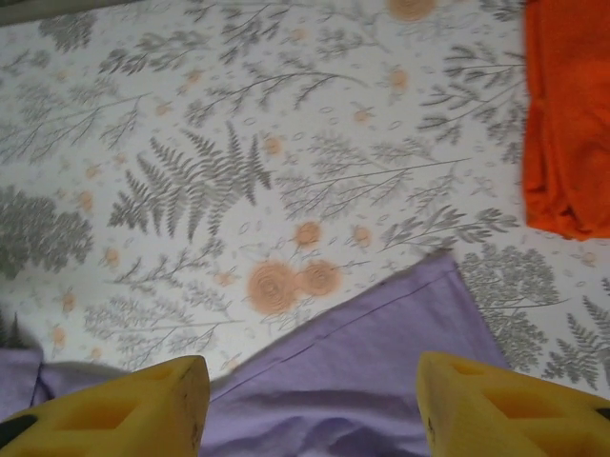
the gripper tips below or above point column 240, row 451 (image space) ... above
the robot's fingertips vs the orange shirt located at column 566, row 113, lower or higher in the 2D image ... lower
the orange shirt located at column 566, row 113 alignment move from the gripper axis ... right by 19 centimeters; up by 3 centimeters
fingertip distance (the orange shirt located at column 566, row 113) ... 28 centimeters
